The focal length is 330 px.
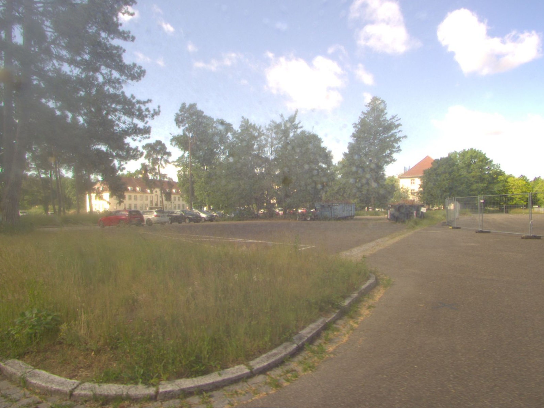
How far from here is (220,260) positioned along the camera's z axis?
6.53m

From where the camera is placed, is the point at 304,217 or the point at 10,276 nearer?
the point at 10,276

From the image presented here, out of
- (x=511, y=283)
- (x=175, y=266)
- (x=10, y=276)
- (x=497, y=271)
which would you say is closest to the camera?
(x=10, y=276)

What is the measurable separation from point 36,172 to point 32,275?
89.4 metres

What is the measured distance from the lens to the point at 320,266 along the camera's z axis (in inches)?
253

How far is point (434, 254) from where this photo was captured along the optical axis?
429 inches

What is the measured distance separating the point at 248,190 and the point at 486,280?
27.1 metres

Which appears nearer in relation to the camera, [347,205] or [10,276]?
[10,276]

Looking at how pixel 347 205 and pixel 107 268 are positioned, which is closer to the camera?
pixel 107 268

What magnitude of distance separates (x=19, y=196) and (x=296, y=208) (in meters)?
23.0

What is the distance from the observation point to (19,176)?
17.3 meters

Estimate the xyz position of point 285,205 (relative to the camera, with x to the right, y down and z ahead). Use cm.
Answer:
(132, 16, 3319)

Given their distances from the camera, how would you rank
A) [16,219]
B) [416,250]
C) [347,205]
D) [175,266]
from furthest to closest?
1. [347,205]
2. [16,219]
3. [416,250]
4. [175,266]

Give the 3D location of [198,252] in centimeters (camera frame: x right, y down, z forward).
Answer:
(-146, 92, 649)

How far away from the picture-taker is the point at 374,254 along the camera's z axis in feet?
36.3

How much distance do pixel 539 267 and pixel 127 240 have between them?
9.82m

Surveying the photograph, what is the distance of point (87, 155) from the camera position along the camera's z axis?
2114 centimetres

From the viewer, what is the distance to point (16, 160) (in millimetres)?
17266

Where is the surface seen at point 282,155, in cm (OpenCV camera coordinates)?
(103, -498, 3608)

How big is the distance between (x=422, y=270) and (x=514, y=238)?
1064 centimetres

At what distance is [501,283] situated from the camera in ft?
22.4

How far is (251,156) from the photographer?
35338 millimetres

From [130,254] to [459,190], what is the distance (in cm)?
7786
